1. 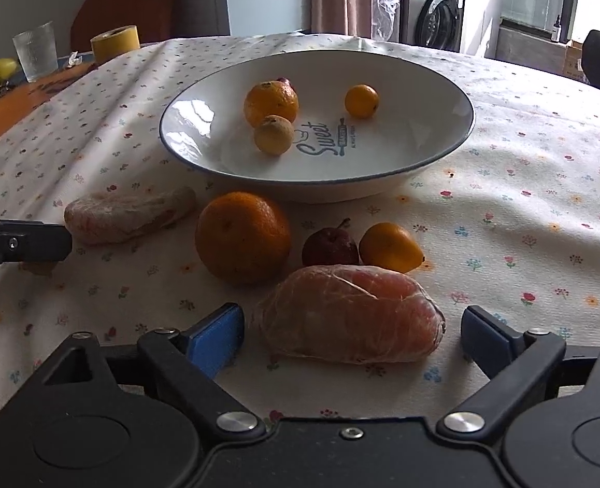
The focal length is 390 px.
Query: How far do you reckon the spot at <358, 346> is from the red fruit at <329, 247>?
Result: 1.9 inches
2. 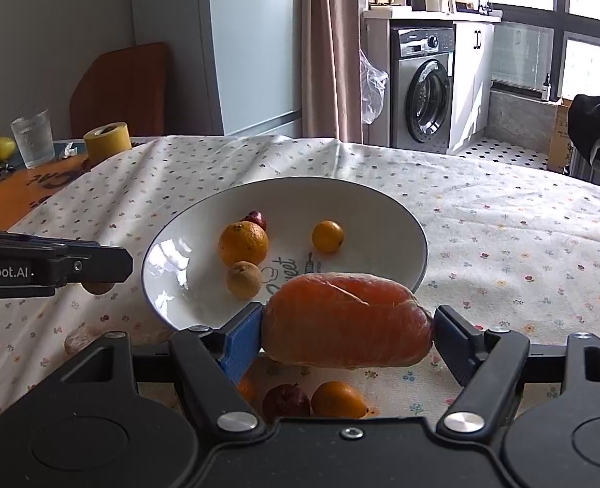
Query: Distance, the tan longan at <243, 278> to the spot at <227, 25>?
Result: 36.4 inches
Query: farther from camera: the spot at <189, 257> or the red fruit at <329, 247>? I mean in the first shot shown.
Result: The spot at <189, 257>
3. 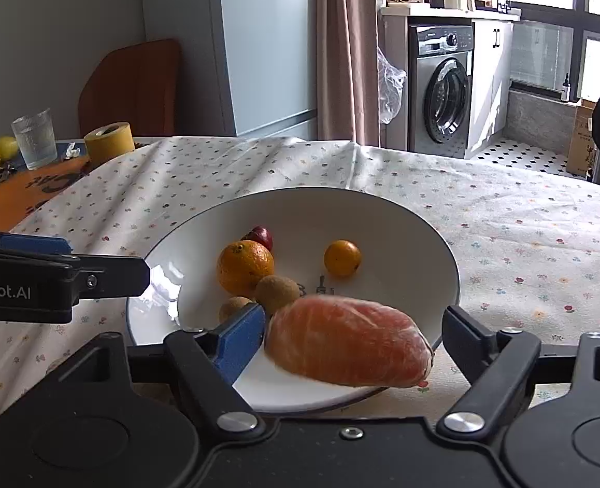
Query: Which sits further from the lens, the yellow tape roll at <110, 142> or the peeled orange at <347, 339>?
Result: The yellow tape roll
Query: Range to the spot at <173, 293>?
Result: 10.0 inches
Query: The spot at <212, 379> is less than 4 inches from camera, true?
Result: Yep
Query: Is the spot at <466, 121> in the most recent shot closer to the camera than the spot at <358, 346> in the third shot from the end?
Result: Nope
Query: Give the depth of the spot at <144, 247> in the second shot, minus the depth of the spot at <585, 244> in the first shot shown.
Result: 7.2 inches
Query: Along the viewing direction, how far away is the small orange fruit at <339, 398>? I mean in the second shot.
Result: 7.4 inches
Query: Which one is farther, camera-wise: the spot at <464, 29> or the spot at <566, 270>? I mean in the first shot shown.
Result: The spot at <464, 29>
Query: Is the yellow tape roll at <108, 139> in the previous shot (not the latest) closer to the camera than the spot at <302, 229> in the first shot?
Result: Nope
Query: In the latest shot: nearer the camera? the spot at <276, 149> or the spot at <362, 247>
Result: The spot at <362, 247>
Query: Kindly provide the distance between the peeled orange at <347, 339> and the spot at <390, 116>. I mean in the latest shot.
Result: 57.8 inches
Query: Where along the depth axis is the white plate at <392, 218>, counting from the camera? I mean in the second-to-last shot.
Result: 11.8 inches
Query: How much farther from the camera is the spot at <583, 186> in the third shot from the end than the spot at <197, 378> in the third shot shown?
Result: 5.3 inches
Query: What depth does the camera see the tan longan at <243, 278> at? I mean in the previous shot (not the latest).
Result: 10.4 inches
